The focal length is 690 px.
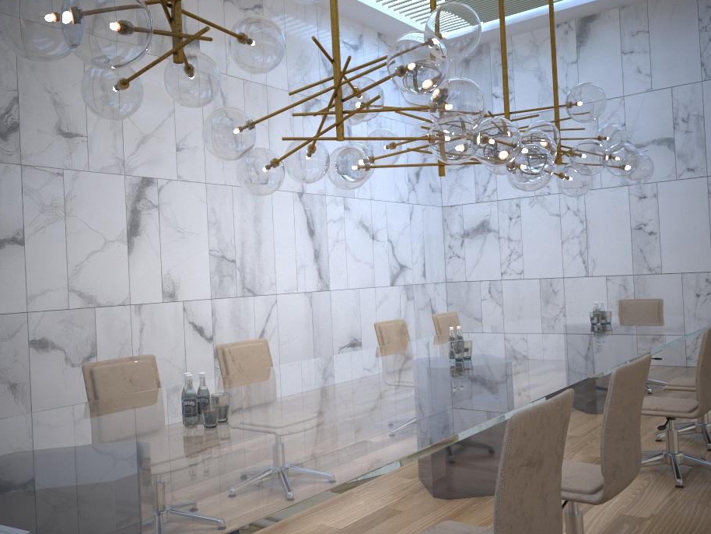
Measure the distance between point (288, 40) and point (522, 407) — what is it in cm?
684

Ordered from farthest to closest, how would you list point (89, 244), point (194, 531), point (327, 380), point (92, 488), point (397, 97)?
point (397, 97) > point (89, 244) > point (327, 380) > point (92, 488) > point (194, 531)

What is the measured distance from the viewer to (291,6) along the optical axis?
342 inches

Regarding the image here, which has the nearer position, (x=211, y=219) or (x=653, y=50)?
(x=211, y=219)

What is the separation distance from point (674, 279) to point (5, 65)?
26.9ft

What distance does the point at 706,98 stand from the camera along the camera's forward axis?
8.96 metres

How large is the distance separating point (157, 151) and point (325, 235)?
2.69 m

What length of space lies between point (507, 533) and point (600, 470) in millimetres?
1331

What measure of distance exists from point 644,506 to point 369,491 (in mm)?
1683

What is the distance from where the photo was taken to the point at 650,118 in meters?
9.39

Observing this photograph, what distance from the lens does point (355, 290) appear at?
946 cm

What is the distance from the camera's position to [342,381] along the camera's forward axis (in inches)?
151

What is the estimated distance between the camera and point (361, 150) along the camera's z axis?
4352 millimetres

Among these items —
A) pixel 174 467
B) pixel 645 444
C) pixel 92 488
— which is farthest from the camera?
pixel 645 444

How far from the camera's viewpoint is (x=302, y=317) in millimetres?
8586

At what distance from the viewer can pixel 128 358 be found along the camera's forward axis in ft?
13.8

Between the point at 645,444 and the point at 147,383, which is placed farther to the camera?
the point at 645,444

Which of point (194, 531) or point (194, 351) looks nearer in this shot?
point (194, 531)

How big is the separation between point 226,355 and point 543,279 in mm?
6764

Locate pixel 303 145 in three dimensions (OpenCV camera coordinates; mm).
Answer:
(-287, -670, 3827)

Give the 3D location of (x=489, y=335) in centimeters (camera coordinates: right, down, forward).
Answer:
(119, 61, 609)

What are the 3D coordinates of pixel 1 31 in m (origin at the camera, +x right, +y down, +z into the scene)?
(-1.17, -0.78, 2.30)

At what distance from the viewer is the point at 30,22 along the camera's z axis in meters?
2.26
